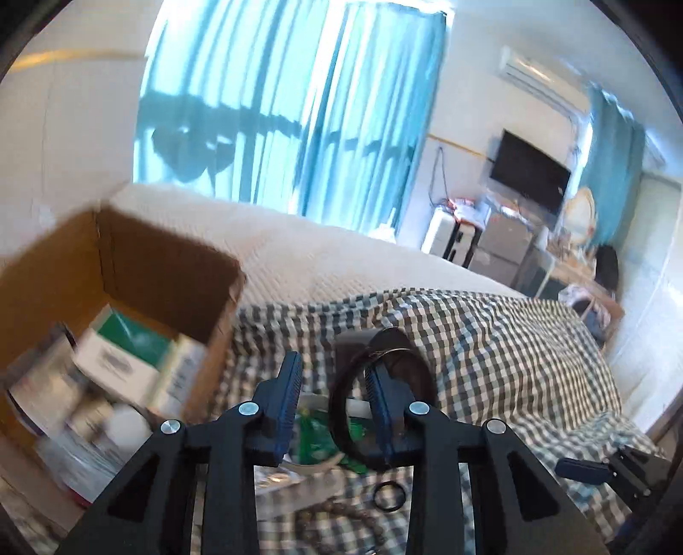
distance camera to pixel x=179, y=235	0.23 metres
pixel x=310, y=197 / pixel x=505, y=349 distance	2.13 metres
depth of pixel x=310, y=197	2.17 metres
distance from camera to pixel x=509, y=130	1.37 metres
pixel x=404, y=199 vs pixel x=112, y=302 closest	pixel x=112, y=302
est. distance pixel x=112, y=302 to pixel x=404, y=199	2.01 metres
